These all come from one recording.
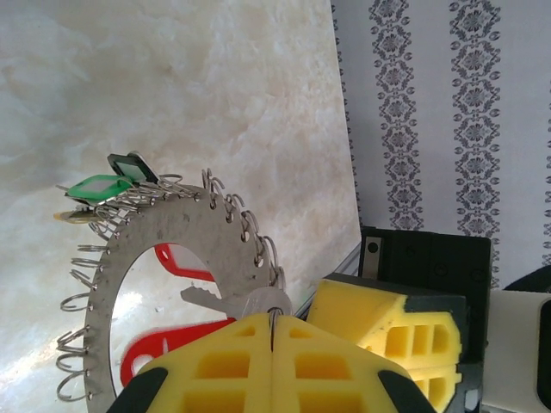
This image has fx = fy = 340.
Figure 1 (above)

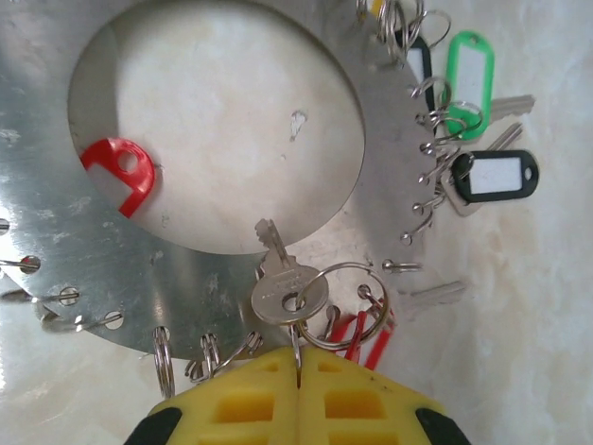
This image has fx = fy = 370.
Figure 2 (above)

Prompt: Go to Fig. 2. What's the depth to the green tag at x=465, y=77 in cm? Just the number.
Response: 16

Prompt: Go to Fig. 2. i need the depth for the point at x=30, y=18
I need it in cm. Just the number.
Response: 11

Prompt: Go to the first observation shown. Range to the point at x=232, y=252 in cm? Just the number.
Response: 14

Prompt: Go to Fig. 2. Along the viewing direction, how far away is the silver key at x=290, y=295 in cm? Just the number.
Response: 10

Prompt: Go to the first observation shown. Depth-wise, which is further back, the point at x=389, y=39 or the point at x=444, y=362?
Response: point at x=389, y=39

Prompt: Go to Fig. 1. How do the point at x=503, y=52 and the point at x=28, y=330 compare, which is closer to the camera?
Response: point at x=28, y=330

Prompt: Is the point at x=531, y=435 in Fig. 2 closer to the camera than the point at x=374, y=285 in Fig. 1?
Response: no

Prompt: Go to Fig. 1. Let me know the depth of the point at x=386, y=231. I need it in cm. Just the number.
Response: 18

